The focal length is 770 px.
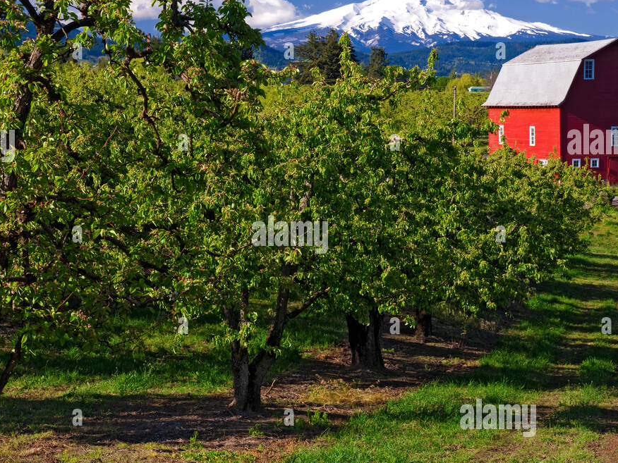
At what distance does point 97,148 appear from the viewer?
40.7ft

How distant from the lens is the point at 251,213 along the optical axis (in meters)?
16.4

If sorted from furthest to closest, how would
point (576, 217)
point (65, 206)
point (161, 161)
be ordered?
point (576, 217)
point (161, 161)
point (65, 206)

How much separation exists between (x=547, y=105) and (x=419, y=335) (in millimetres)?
50715

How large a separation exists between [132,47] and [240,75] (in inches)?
85.1

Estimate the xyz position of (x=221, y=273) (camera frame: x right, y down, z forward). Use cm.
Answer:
(-182, 87, 1605)

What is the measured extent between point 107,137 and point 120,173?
2.27 metres

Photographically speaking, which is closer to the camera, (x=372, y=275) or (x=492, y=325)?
(x=372, y=275)

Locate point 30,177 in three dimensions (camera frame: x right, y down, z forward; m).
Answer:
(-3.59, -0.70, 9.92)

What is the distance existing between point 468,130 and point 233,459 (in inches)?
510

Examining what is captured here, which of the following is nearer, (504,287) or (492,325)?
(504,287)

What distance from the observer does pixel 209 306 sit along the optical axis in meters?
16.1

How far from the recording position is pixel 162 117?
13.4 m

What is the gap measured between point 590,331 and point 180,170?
87.1 ft

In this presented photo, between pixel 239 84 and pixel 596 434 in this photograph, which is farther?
pixel 596 434

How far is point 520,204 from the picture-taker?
29.3 m

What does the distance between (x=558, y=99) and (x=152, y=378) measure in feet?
203

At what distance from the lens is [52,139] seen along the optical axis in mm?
10167

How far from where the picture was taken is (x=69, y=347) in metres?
24.6

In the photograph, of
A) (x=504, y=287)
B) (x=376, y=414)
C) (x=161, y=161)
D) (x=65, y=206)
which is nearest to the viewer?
(x=65, y=206)

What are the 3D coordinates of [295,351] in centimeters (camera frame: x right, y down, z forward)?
(-46, 427, 2726)

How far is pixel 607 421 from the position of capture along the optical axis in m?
20.0

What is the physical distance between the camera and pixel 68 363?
23.6 m
